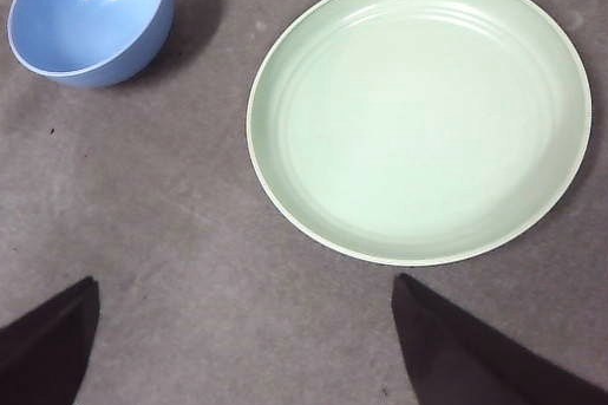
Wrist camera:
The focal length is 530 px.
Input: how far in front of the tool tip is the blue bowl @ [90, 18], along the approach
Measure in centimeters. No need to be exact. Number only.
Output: 37
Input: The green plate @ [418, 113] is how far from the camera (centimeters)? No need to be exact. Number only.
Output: 35
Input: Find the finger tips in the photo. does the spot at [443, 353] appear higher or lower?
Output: Lower
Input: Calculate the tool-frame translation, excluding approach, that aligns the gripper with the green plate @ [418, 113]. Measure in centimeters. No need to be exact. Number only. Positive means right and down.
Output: [11, 2]
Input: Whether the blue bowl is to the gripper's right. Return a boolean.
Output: False
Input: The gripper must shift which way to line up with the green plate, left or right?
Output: right
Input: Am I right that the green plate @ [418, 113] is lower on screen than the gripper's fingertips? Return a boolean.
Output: False
